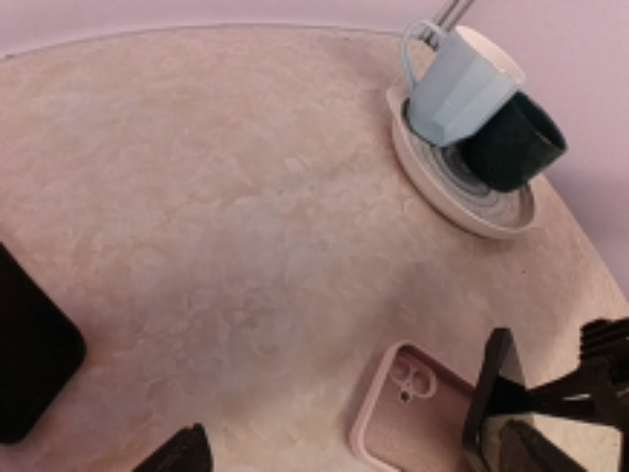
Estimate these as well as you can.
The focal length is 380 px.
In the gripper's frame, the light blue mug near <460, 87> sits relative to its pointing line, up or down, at 9.1 centimeters up.
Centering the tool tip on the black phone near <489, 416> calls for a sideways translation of 6.5 centimeters right.
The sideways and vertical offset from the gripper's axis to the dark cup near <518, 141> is 16.4 centimeters right and 4.5 centimeters up.
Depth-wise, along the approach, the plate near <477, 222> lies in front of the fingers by 23.6 centimeters.
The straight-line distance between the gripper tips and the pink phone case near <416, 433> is 14.8 centimeters.
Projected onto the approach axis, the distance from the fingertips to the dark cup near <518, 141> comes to 28.5 centimeters.
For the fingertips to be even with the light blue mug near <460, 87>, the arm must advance 27.5 centimeters.
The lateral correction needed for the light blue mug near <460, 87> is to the right.
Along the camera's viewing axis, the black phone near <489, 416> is 15.9 centimeters out.
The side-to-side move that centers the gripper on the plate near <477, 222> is 11.2 centimeters right.
